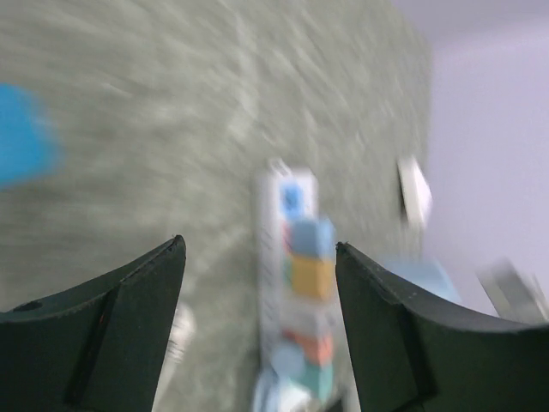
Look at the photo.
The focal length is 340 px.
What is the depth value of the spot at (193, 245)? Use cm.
Depth: 32.5 cm.

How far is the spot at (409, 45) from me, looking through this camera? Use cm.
71.3 cm or so.

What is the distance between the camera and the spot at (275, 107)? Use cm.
Its depth is about 40.2 cm.

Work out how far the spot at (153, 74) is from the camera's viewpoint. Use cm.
That's 28.3 cm.

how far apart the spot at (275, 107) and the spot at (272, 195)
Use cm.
About 11.2 cm apart.

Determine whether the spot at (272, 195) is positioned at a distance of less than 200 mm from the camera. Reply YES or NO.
NO

